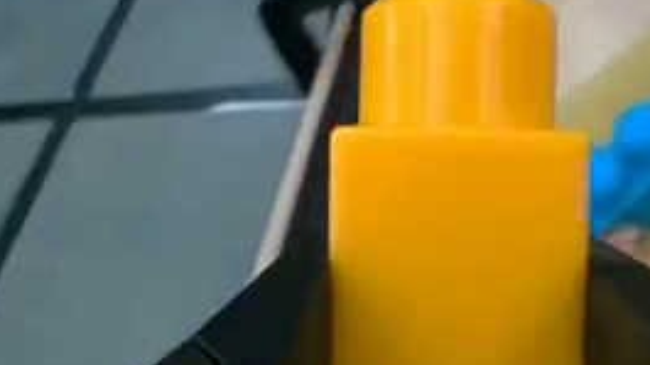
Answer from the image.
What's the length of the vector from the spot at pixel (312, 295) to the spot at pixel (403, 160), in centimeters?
1.9 cm.
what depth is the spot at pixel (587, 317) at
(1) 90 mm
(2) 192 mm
(1)
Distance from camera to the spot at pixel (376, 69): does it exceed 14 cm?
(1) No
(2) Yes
(1)
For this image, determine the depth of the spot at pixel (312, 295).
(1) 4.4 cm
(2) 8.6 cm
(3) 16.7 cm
(2)
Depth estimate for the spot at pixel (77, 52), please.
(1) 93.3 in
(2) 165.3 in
(1)
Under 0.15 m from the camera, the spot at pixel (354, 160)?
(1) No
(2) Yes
(2)
